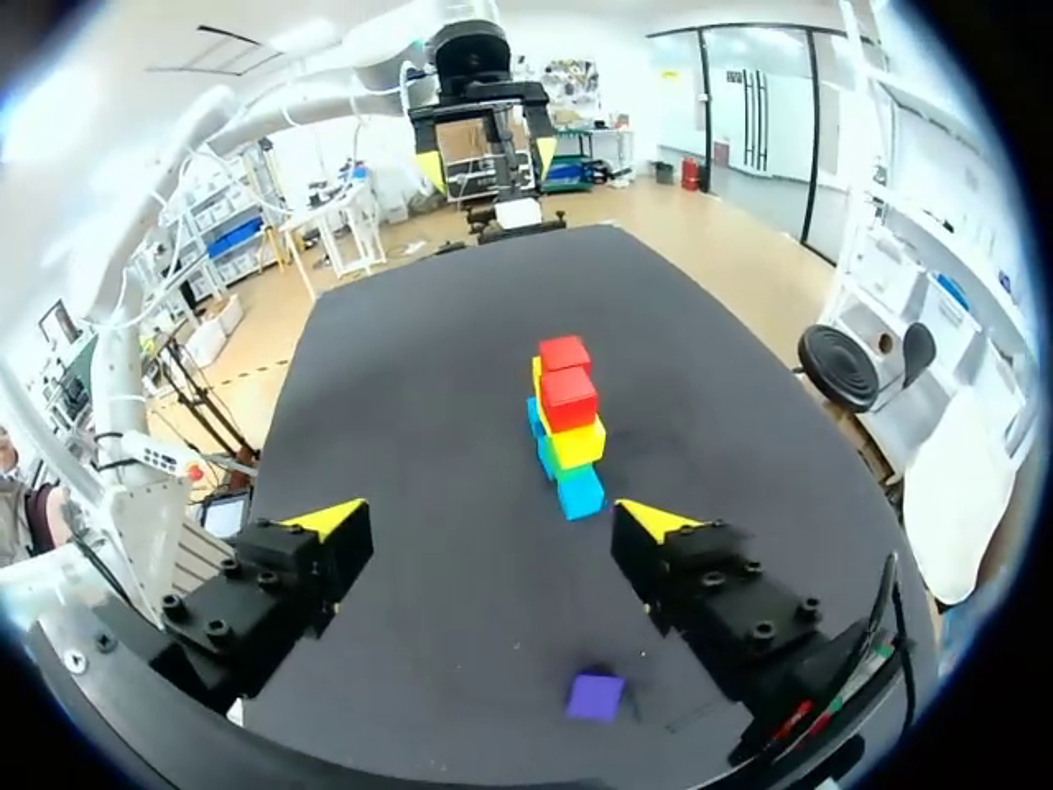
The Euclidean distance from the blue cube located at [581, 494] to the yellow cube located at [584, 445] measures 2.1 inches.
